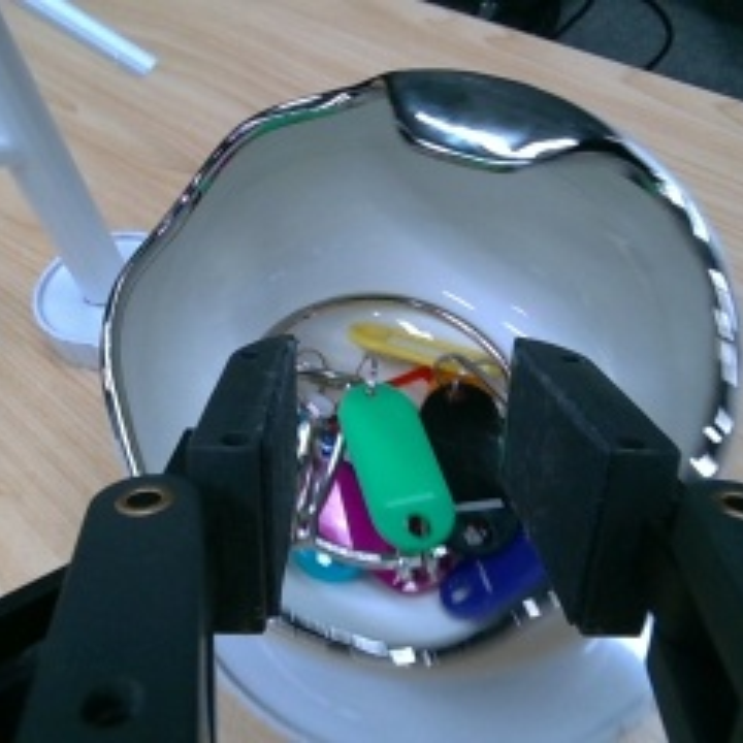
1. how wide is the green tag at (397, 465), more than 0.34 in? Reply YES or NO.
YES.
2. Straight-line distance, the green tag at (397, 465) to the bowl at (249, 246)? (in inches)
Best guess: 2.8 in.
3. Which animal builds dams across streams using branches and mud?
The beaver
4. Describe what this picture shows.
A black two-jawed gripper is poised over a white, silver-rimmed container holding colourful key tags and metal rings on a wood-grain table.
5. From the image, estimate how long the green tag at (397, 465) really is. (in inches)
1.9 in.
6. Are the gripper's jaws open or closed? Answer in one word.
Open
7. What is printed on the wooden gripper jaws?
The jaws are black, not wooden.
